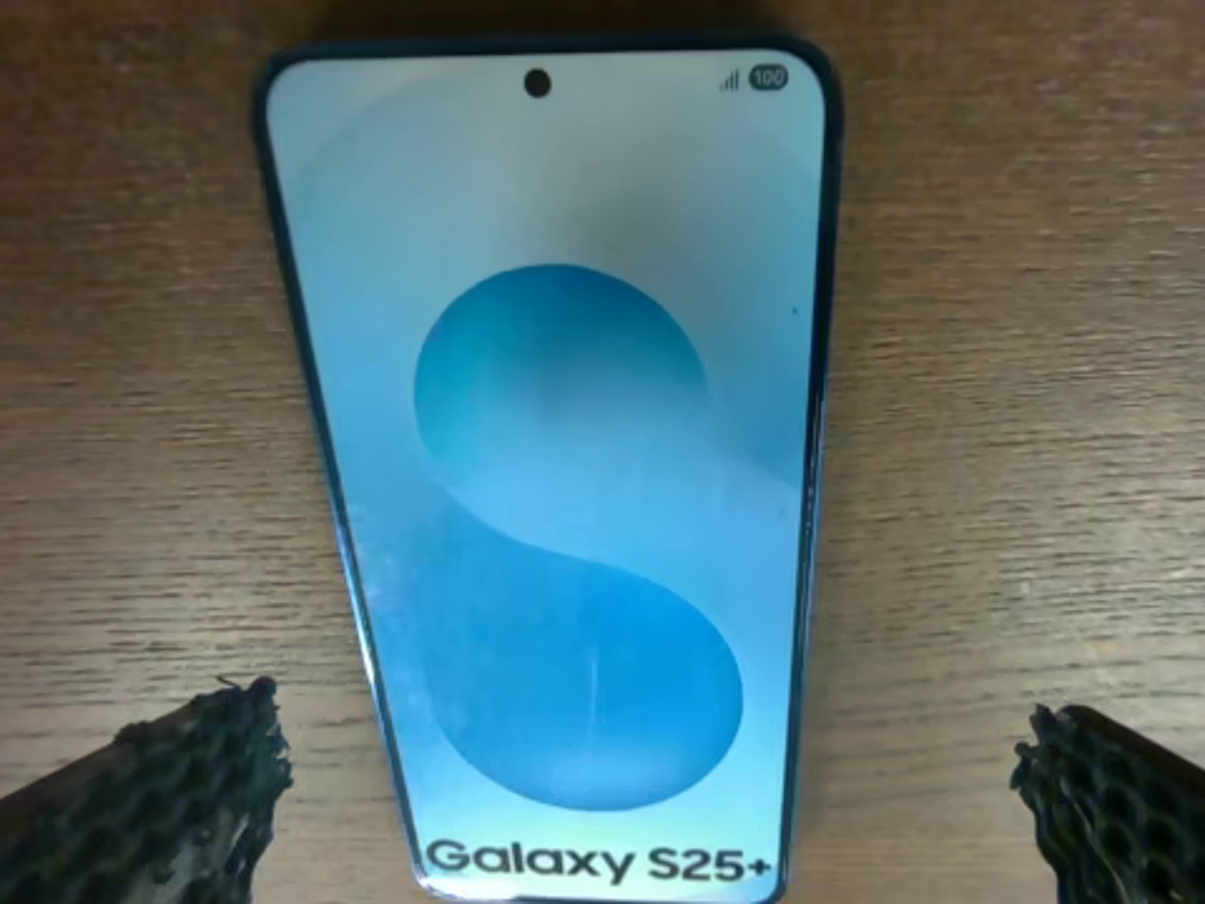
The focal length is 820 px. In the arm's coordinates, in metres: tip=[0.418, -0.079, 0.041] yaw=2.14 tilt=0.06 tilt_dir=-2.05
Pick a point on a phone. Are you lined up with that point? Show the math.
Phone: at (553, 199)
Where the gripper would land: (671, 568)
Error right in the picture ~ -0.016 m
Error up in the picture ~ 0.057 m
Picture right, in the arm's axes = (cos(yaw), sin(yaw)) = (cos(2.14), sin(2.14)) = (-0.539, 0.842)
Picture up, in the arm's axes = (-sin(yaw), cos(yaw)) = (-0.842, -0.539)
Move = error right * picture right + error up * picture up = -0.016 * (-0.539, 0.842) + 0.057 * (-0.842, -0.539) = (-0.039, -0.044) m
Target = tip + move = (0.418, -0.079) + (-0.039, -0.044) = (0.379, -0.123) m
Length of the move = sqrt((-0.039)**2 + (-0.044)**2) = 0.059 m
Lined up (within 0.02 m)? 0.059 >= 0.02, so no
